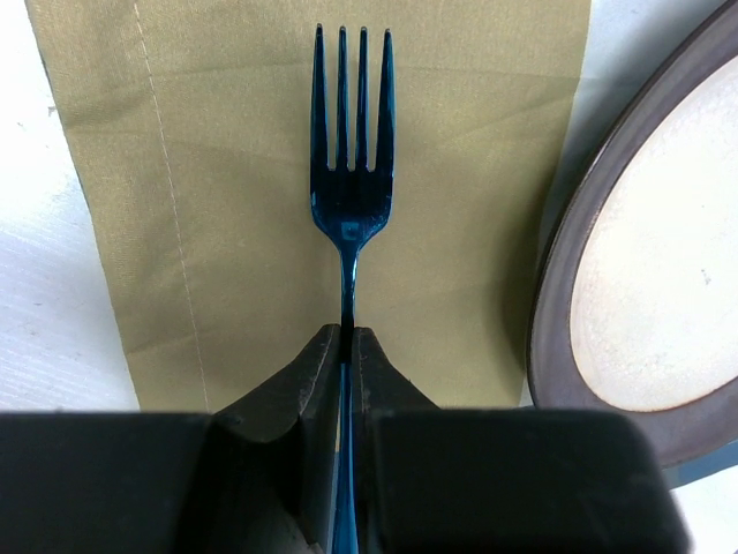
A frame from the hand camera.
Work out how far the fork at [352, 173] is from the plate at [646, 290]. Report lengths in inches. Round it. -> 6 in.
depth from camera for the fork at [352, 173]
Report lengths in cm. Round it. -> 12 cm.
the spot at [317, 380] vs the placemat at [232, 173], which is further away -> The placemat at [232, 173].
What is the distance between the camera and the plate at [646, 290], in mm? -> 198 mm.
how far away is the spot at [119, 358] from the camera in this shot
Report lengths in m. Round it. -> 0.14 m.
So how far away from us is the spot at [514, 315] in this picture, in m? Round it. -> 0.18 m.
